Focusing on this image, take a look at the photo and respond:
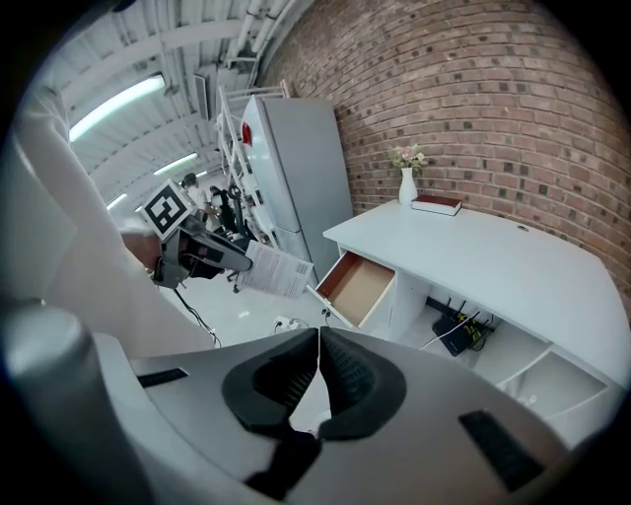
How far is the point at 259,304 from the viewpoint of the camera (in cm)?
152.8

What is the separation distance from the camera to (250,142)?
869 millimetres

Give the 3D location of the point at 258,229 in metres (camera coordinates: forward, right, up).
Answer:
(2.037, -0.832, 0.317)

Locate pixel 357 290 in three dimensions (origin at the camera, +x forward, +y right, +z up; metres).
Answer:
(0.720, 0.202, -0.195)

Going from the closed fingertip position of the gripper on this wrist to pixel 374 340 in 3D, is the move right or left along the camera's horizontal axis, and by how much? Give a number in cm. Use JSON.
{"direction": "right", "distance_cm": 4.2}

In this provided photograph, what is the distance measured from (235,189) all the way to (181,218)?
1854 millimetres

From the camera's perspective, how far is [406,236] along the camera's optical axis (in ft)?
1.697

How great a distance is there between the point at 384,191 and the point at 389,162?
21.7 centimetres

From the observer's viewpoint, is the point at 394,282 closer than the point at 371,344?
No

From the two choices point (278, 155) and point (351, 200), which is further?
point (351, 200)

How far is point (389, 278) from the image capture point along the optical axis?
649mm

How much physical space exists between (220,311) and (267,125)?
6.271 ft

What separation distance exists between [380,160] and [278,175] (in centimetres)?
69.1

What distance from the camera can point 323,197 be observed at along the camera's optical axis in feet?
3.482

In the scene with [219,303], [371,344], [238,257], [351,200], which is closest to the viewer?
[371,344]

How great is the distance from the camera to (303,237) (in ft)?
3.537

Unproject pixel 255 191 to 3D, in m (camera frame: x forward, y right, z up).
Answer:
(1.297, -0.578, 0.564)

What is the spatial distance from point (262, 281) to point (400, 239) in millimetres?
491

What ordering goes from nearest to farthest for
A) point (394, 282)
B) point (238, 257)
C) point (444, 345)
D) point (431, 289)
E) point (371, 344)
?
1. point (371, 344)
2. point (238, 257)
3. point (394, 282)
4. point (444, 345)
5. point (431, 289)

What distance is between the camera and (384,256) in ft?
1.467

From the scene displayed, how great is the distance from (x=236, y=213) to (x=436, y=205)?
191.4 centimetres

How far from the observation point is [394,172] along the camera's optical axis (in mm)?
853

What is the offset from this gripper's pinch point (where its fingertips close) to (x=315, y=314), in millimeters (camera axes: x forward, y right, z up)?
(1162, -11, -505)

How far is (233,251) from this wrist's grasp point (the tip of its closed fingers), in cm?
19.0

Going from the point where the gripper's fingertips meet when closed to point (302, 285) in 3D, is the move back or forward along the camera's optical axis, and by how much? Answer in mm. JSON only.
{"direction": "forward", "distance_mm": 190}

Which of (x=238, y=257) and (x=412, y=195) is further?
(x=412, y=195)

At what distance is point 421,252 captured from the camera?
414 millimetres
